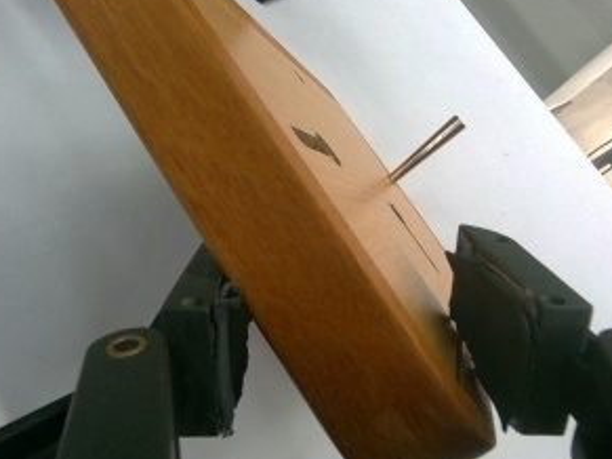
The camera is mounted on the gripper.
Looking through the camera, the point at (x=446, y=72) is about 36.2 centimetres away.
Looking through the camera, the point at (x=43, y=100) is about 18.0 centimetres away.
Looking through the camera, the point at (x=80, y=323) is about 14.9 centimetres away.
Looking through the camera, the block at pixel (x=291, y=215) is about 7.1 centimetres away.
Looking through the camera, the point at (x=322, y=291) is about 7.0 centimetres away.
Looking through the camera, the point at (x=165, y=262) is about 17.3 centimetres away.
